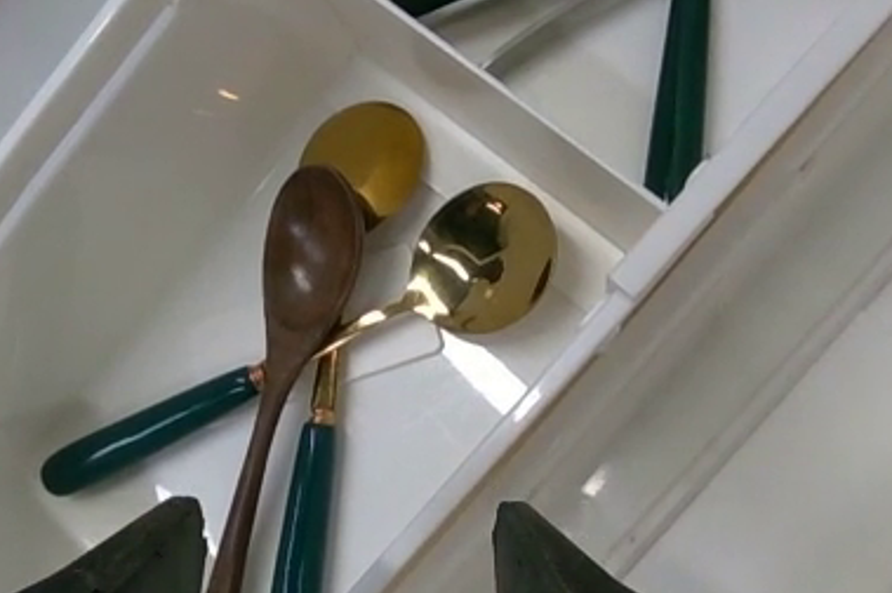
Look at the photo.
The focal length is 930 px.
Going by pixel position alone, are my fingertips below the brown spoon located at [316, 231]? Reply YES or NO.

YES

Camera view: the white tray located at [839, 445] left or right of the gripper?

Right

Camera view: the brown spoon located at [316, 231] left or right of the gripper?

Left

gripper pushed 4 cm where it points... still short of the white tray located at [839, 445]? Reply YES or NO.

YES

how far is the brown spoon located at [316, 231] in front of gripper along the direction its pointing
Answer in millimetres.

125 mm

